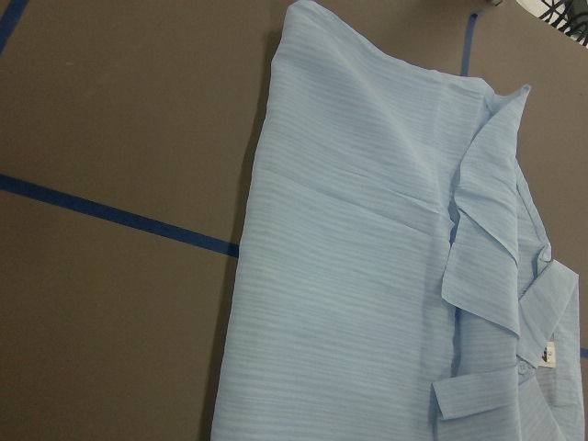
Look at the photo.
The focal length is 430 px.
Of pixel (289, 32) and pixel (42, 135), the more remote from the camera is pixel (289, 32).
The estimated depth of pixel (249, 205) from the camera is 13.1 inches.
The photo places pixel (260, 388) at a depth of 12.0 inches.
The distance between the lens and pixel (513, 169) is 17.3 inches.
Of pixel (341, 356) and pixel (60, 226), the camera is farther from pixel (341, 356).
